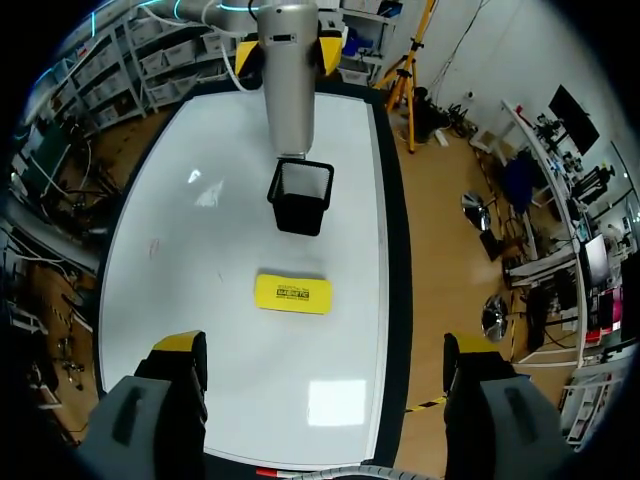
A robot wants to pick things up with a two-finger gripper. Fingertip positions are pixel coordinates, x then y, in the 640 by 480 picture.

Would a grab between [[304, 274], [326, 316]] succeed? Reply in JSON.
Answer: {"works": true}

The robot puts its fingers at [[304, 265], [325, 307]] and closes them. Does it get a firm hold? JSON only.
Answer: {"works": false, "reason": "finger_hits_object"}

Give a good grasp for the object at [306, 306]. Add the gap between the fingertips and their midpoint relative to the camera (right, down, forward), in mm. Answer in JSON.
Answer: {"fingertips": [[291, 318], [295, 273]], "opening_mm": 69, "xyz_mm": [-48, 77, 307]}

